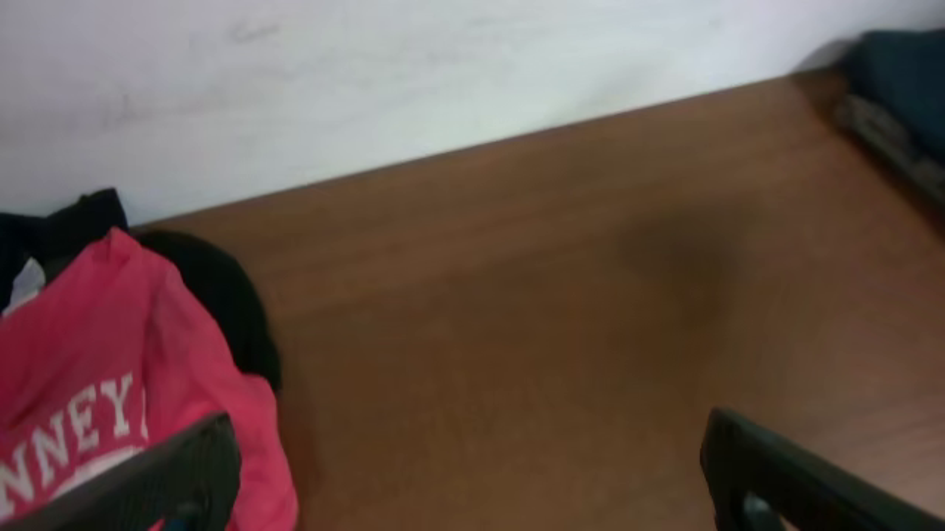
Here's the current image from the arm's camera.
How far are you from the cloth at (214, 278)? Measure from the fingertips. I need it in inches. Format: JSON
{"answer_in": 16.4}
